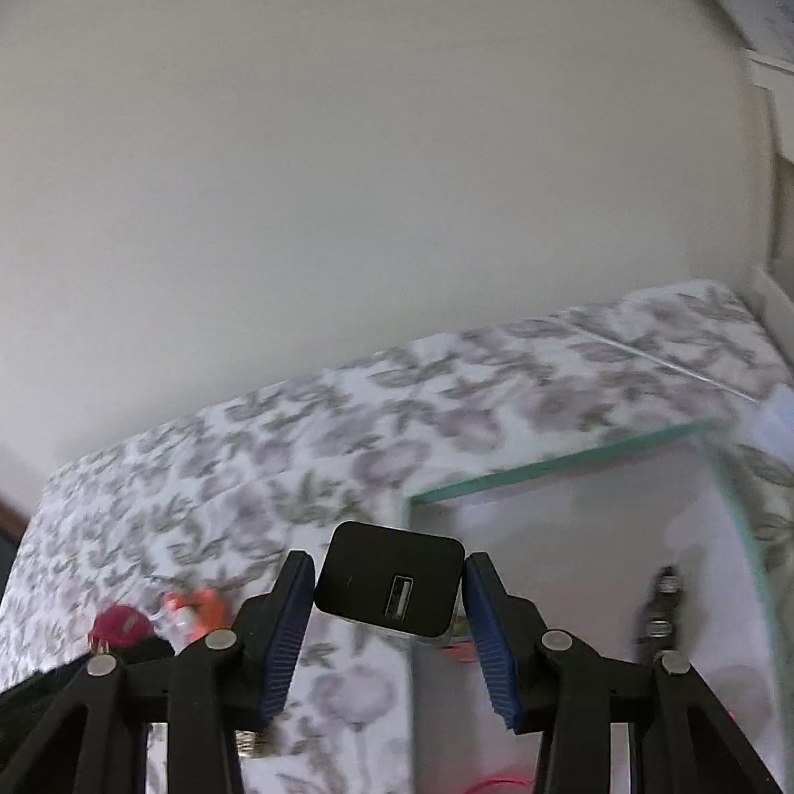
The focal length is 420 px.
How far from the camera would you say the black square USB charger block is? In inches, please. Tell me briefly. -> The distance between the lens and the black square USB charger block is 4.7 inches.
How wide should I open the fingers to get around the black square USB charger block? In inches, please. Tell me briefly. -> The estimated width of the black square USB charger block is 1.6 inches.
